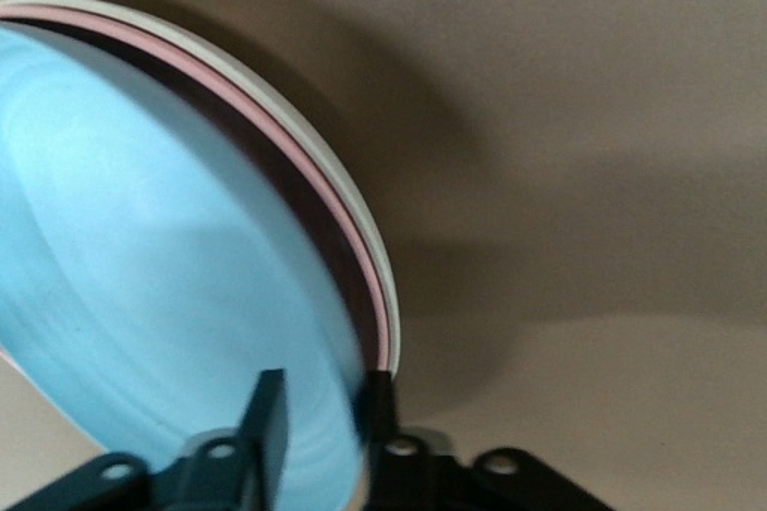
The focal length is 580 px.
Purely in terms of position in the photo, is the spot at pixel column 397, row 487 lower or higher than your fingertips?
The spot at pixel column 397, row 487 is lower in the photo.
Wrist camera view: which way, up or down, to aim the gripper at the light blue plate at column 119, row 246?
It's up.
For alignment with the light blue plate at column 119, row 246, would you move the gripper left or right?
Should be left.
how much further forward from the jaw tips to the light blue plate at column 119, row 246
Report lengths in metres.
It's 0.045 m.
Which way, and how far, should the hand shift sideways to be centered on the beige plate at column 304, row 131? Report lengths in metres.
Roughly 0.004 m to the left for the beige plate at column 304, row 131.
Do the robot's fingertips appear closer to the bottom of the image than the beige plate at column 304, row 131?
Yes.
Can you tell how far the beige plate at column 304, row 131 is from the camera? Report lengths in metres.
0.144 m or so.
